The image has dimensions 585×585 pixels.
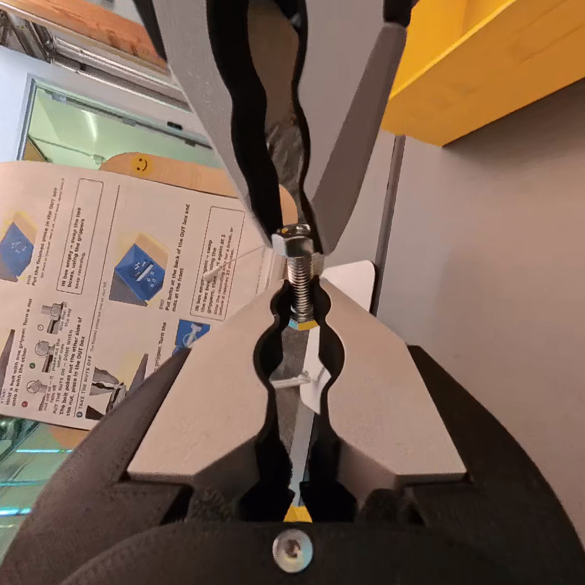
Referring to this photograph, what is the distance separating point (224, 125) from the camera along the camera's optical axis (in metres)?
0.11

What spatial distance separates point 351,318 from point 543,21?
233 mm

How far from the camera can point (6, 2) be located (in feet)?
7.54

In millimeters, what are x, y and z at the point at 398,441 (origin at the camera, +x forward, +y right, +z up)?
(67, 22, -31)

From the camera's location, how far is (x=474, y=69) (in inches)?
9.90

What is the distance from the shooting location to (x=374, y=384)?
0.08m

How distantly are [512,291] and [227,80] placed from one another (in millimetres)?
259

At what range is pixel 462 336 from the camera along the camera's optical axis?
298mm

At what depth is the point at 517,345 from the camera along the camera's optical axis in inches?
9.88

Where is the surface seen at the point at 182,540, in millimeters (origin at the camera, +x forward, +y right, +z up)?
(50, -16, -37)

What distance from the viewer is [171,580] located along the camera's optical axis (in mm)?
45

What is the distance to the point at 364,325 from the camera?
102mm

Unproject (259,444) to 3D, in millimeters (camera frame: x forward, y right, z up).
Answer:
(69, -7, -32)

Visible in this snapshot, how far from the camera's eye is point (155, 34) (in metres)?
0.10

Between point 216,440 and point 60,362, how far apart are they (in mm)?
394

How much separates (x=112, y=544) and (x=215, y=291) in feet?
1.12
